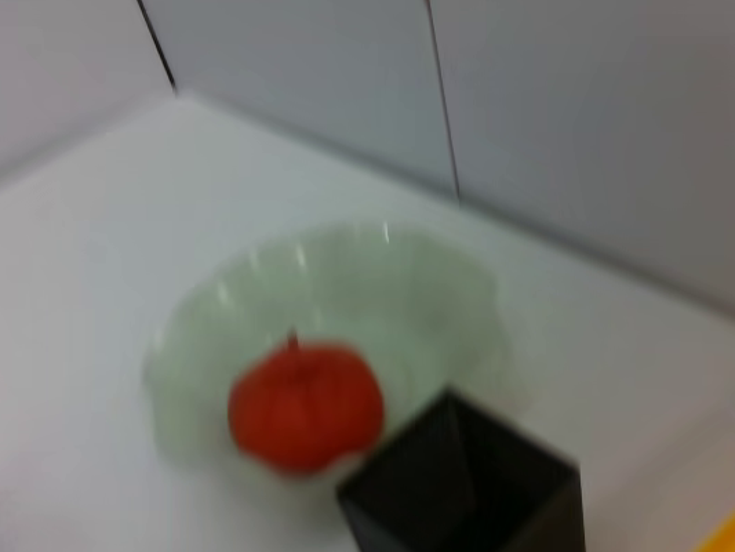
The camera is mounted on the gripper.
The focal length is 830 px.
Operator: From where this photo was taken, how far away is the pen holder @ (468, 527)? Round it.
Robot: 43 cm.
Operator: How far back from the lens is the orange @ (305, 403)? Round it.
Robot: 46 cm.
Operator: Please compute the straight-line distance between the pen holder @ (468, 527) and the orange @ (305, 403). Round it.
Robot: 11 cm.
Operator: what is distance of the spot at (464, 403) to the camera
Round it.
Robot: 37 cm.
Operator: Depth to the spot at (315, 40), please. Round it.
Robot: 69 cm.
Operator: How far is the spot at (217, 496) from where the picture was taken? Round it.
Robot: 49 cm.
